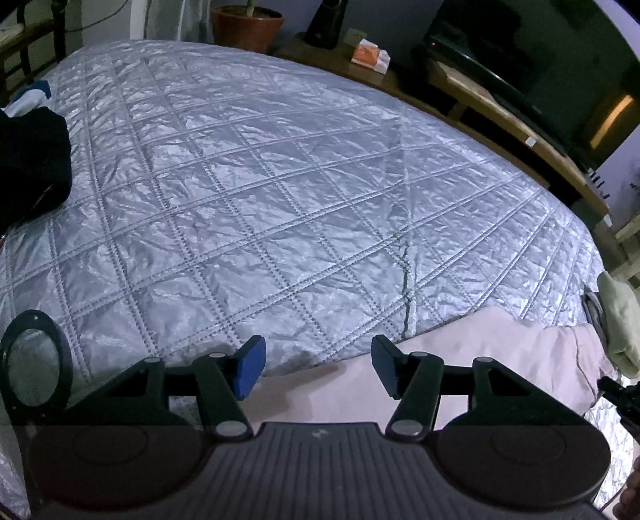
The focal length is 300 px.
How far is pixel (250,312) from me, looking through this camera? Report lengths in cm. 19.3 cm or so.
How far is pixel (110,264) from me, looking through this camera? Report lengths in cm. 17.5 cm or so.
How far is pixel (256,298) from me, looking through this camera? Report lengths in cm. 20.0 cm or so.
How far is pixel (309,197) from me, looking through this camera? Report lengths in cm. 26.1 cm or so.
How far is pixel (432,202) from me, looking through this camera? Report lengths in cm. 31.7 cm or so.
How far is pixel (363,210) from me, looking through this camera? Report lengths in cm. 27.3 cm or so.
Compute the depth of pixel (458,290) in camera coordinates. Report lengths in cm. About 26.2 cm from the camera.
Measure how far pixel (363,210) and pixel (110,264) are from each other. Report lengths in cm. Looks like 22.0 cm.
